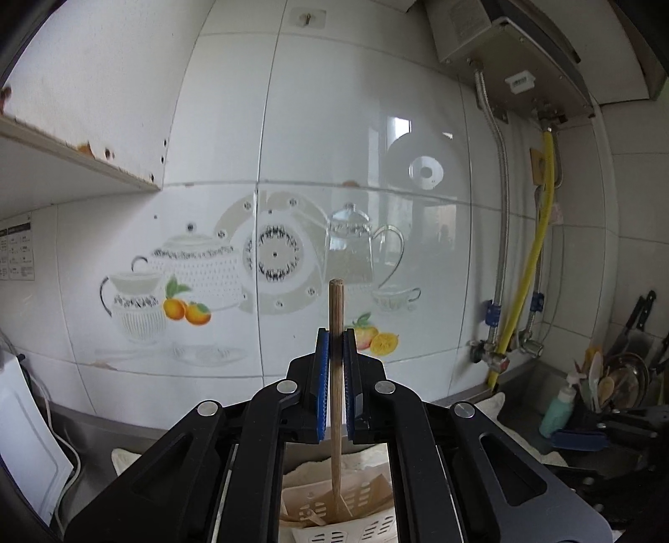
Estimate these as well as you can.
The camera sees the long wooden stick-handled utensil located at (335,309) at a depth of 12 cm.
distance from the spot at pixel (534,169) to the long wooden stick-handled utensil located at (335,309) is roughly 60 cm
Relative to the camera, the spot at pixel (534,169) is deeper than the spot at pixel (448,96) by 8 cm.
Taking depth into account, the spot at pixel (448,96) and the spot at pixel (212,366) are 56 cm apart.
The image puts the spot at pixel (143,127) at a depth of 17 cm.
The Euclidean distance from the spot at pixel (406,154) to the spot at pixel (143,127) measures 33 cm.
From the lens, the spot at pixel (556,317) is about 46 cm away.
